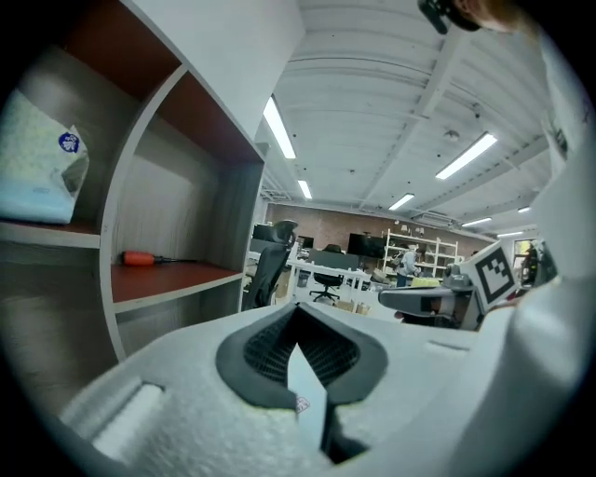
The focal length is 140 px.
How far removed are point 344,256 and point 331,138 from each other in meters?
1.99

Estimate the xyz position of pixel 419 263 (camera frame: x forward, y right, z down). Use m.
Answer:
(4.026, 4.281, 0.923)

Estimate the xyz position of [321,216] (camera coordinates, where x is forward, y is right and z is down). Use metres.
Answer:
(4.789, 0.811, -0.712)

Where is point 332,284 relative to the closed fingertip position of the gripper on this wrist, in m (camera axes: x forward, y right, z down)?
(2.490, 0.661, 0.867)

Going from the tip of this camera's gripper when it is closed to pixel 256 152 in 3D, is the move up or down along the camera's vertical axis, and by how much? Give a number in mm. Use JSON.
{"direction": "up", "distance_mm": 236}

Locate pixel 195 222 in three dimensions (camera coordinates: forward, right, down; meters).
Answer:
(0.288, -0.244, -0.035)

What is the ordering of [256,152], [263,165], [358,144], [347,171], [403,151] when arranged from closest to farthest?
[256,152]
[263,165]
[403,151]
[358,144]
[347,171]

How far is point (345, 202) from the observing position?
14.436 ft

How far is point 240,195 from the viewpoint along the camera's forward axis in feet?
1.04

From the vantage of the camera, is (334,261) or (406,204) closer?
(334,261)

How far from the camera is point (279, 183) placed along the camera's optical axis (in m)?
4.21

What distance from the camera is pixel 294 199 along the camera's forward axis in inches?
191.21

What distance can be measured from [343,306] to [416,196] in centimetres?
358.2

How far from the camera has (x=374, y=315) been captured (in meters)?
2.32

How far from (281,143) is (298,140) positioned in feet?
2.09

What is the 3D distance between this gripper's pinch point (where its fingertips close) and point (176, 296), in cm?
17.2

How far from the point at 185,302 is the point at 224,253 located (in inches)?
6.60

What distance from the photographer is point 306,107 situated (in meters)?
1.50

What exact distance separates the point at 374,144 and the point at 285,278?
2.80 m

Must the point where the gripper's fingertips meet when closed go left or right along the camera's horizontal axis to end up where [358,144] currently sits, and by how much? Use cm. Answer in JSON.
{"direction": "right", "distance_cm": 101.2}

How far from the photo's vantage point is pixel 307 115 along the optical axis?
1.65 m

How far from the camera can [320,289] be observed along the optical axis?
328.0 cm

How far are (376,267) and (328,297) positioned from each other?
2556 mm

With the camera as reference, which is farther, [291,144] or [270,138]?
[270,138]

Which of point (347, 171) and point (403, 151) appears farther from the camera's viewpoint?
point (347, 171)

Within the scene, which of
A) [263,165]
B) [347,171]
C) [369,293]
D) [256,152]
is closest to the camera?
[256,152]

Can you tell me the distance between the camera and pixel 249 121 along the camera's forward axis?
14.96 inches
